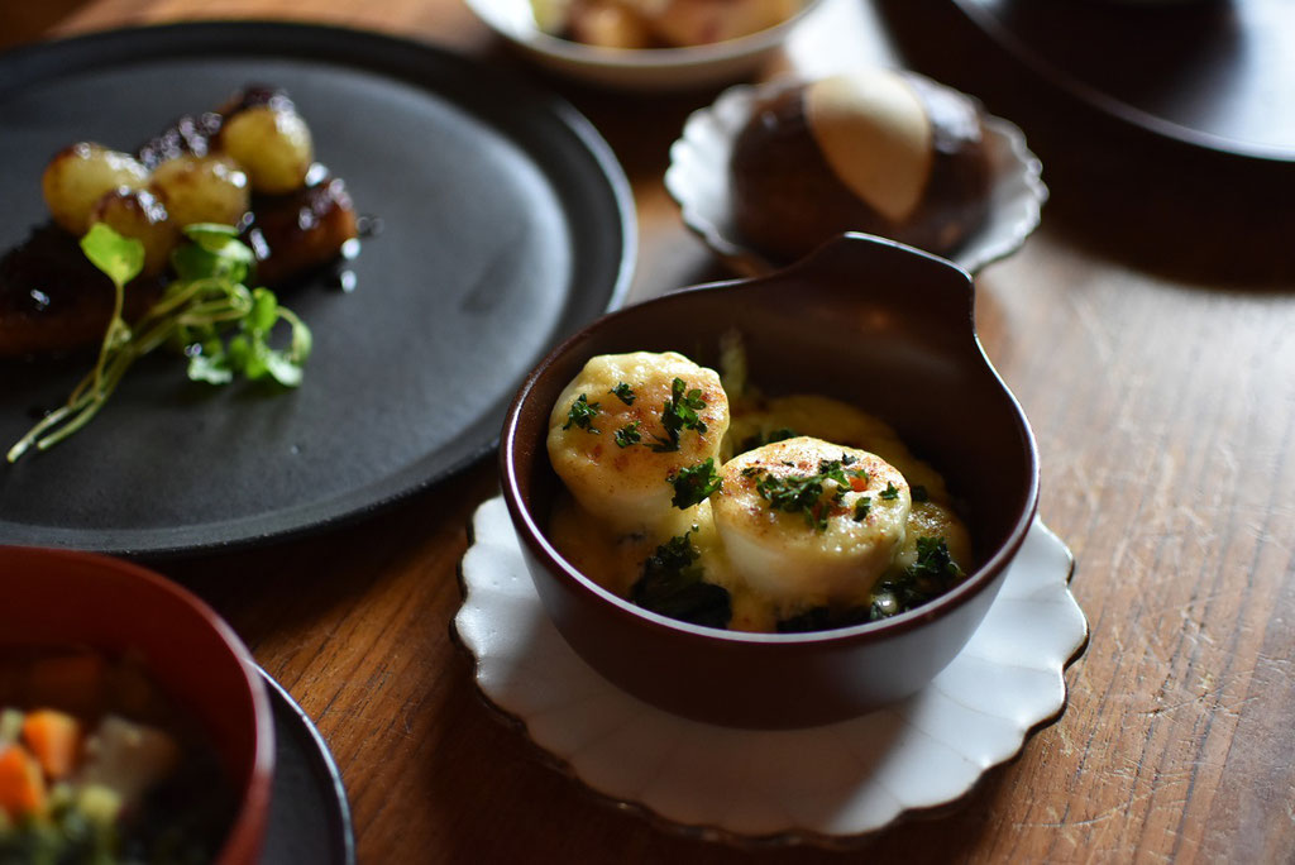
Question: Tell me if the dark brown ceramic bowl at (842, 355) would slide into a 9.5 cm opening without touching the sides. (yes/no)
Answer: No

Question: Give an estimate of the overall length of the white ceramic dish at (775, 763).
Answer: 13.2 cm

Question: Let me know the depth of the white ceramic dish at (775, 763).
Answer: 38.6 cm

